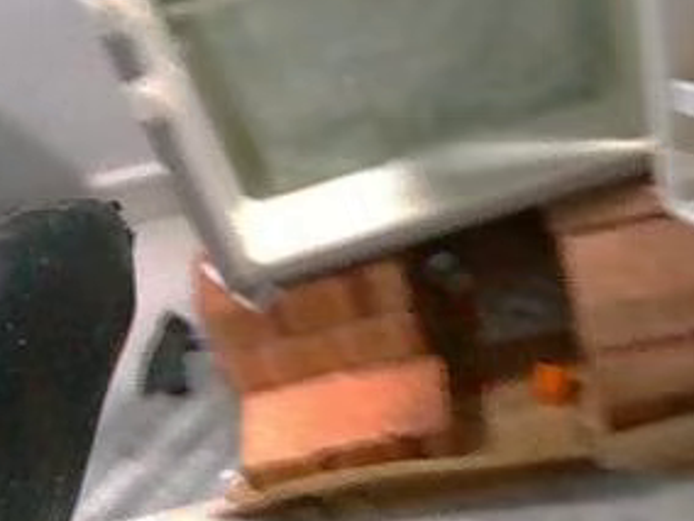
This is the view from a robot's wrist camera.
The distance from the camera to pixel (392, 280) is 36.8 inches.
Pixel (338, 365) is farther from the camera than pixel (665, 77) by 13.0 inches.
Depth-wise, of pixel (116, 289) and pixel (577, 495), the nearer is pixel (116, 289).
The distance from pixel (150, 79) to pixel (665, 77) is 15.2 inches.
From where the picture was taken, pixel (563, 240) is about 35.0 inches away.
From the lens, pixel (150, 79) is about 30.5 inches away.
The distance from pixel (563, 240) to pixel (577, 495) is 9.3 inches.
